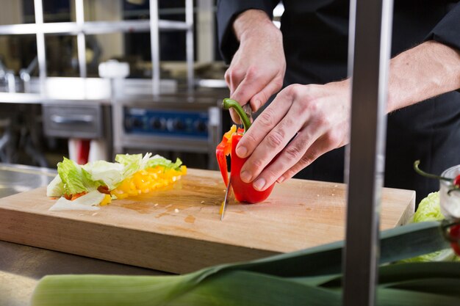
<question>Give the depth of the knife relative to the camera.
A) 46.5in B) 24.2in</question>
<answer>A)</answer>
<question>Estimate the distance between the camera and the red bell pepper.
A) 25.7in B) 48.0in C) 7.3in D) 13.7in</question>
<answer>B)</answer>
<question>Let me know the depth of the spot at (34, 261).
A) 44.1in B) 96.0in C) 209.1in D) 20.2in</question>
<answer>A)</answer>
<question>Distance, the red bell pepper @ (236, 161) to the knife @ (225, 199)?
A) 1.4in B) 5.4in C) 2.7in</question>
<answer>C)</answer>
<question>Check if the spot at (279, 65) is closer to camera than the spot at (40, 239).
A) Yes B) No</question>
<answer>B)</answer>
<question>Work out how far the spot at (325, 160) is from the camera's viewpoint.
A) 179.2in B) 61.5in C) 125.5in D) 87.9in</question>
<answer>B)</answer>
